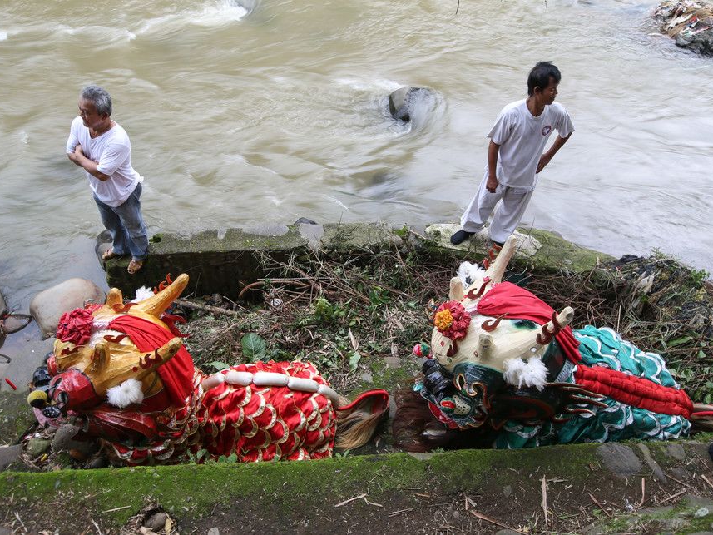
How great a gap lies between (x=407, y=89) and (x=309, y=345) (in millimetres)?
6652

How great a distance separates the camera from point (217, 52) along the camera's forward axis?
11.1m

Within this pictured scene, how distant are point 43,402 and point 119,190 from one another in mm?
2239

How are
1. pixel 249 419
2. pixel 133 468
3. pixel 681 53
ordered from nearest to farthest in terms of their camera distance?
pixel 133 468, pixel 249 419, pixel 681 53

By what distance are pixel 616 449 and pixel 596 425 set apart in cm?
19

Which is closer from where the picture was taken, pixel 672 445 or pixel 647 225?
pixel 672 445

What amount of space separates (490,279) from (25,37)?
11.6 meters

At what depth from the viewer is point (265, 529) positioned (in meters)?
2.48

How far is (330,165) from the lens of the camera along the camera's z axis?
8.36m

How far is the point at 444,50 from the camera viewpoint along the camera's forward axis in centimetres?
1173

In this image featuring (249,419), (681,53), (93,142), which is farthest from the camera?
(681,53)

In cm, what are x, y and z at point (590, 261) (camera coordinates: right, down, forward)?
(202, -5, 498)

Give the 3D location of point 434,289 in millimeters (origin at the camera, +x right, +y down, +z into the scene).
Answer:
(643, 185, 4700)

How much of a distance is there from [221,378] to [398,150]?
20.3 ft

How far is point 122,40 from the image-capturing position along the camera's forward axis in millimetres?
11255

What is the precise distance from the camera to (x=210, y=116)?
919 cm

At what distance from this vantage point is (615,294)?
4.58 meters

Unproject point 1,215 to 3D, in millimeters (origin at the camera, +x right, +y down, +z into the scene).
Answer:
(-4453, -647, 7033)

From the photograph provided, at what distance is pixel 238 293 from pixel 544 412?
297cm

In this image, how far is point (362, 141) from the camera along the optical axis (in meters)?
8.86

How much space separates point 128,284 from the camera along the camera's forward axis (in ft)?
16.1

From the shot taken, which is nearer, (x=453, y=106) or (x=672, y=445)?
(x=672, y=445)

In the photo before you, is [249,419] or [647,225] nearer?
[249,419]
